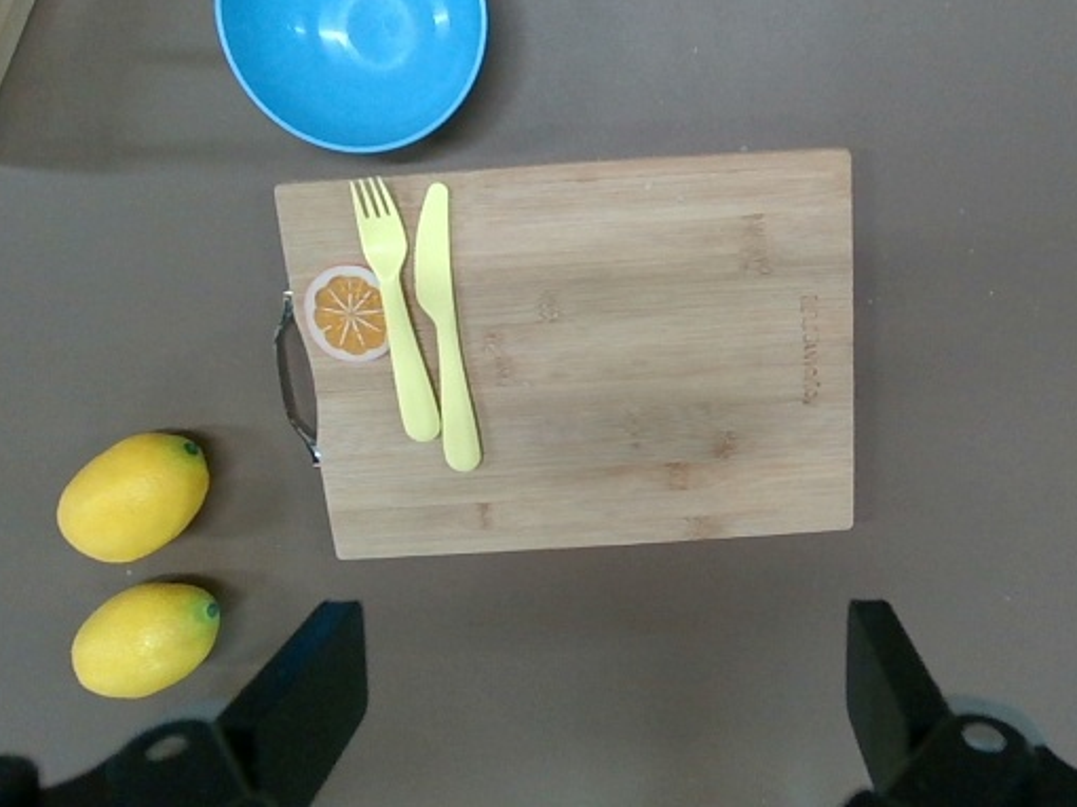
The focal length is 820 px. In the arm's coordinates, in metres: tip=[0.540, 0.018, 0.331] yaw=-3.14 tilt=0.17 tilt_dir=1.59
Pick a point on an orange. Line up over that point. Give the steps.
Orange: at (345, 311)
Where the gripper would land: (639, 273)
Error right in the picture ~ -0.171 m
Error up in the picture ~ -0.018 m
Picture right, in the arm's axes = (cos(yaw), sin(yaw)) = (cos(-3.14), sin(-3.14)) = (-1.000, -0.002)
Picture up, in the arm's axes = (-sin(yaw), cos(yaw)) = (0.002, -1.000)
Move = error right * picture right + error up * picture up = -0.171 * (-1.000, -0.002) + (-0.018) * (0.002, -1.000) = (0.171, 0.018) m
New position = tip + move = (0.540, 0.018) + (0.171, 0.018) = (0.711, 0.036) m
Length of the move = sqrt(0.171**2 + 0.018**2) = 0.172 m
Lined up before moving (within 0.02 m)? 0.172 >= 0.02, so no
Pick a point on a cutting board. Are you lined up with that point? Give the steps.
Cutting board: at (659, 305)
Where the gripper would land: (639, 273)
Error right in the picture ~ 0.011 m
Error up in the picture ~ -0.019 m
Picture right, in the arm's axes = (cos(yaw), sin(yaw)) = (cos(-3.14), sin(-3.14)) = (-1.000, -0.002)
Picture up, in the arm's axes = (-sin(yaw), cos(yaw)) = (0.002, -1.000)
Move = error right * picture right + error up * picture up = 0.011 * (-1.000, -0.002) + (-0.019) * (0.002, -1.000) = (-0.011, 0.019) m
New position = tip + move = (0.540, 0.018) + (-0.011, 0.019) = (0.529, 0.037) m
Length of the move = sqrt((-0.011)**2 + 0.019**2) = 0.022 m
Lined up (within 0.02 m)? 0.022 >= 0.02, so no
